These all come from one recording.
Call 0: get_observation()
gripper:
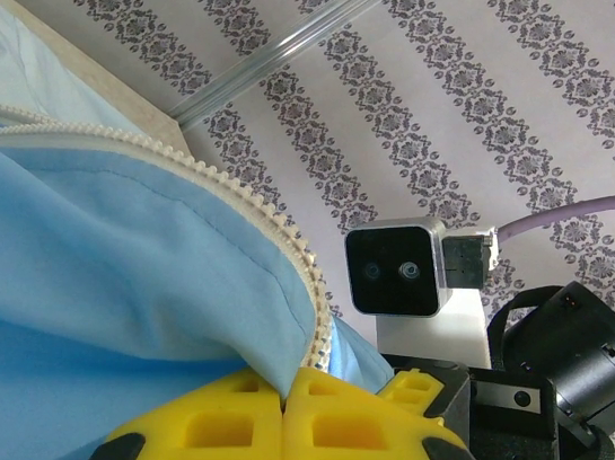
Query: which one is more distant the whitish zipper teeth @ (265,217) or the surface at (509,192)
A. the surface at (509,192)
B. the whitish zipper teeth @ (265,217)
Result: A
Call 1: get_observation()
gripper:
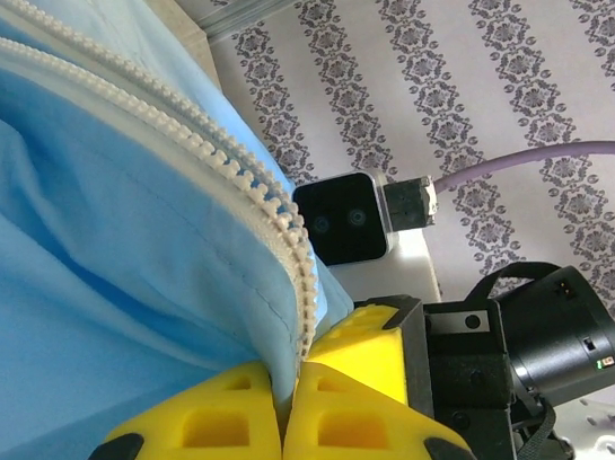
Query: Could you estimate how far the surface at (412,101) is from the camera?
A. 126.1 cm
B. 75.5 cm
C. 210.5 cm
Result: B
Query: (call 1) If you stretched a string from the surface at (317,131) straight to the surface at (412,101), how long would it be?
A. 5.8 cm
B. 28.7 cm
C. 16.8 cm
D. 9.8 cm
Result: C
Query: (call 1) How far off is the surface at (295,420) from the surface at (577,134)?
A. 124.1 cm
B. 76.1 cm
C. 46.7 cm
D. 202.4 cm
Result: B
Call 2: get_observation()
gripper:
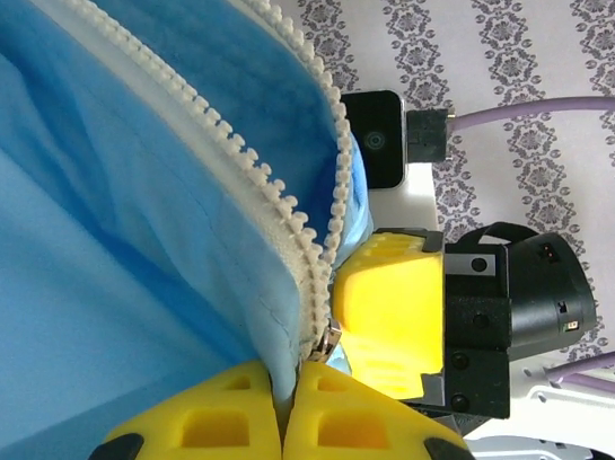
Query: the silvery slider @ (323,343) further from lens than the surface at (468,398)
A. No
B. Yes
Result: A
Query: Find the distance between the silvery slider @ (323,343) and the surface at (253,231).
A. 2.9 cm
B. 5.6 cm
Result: A
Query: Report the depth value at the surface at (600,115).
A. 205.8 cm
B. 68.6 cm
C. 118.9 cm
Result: B
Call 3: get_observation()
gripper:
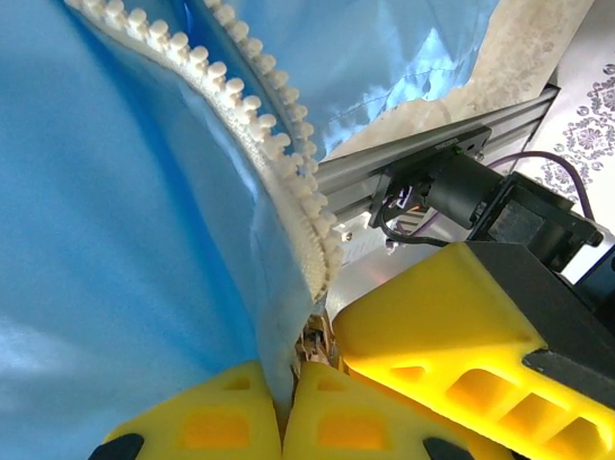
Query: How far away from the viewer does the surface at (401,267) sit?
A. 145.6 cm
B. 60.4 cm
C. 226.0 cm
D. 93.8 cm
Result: B
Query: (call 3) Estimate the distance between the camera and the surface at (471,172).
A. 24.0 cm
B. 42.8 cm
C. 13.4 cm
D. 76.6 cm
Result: B
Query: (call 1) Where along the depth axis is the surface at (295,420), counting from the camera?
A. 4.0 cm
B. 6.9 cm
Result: B
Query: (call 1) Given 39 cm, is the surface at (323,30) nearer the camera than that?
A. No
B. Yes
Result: A
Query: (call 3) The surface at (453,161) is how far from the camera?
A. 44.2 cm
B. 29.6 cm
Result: A
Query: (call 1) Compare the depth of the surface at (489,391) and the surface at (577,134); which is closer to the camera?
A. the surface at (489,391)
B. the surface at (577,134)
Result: A
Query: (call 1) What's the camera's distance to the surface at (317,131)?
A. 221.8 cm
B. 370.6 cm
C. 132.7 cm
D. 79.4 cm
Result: D
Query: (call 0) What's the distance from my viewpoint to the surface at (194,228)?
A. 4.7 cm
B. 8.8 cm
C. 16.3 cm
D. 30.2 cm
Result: B
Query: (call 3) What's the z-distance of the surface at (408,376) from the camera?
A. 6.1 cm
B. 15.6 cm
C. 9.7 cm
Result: C
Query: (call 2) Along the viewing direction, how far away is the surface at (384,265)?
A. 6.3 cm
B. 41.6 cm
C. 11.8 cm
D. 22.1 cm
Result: C
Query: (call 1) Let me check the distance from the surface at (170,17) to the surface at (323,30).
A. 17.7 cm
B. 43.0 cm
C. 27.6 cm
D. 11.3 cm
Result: C
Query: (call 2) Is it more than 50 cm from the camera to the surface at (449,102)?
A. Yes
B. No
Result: A
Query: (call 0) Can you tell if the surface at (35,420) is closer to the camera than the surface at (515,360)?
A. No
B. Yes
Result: B
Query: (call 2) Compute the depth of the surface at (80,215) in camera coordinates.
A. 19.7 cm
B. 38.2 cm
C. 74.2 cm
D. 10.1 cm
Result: D
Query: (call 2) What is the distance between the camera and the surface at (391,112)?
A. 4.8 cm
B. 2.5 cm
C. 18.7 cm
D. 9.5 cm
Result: C
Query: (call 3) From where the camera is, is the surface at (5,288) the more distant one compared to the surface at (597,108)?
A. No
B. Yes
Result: A
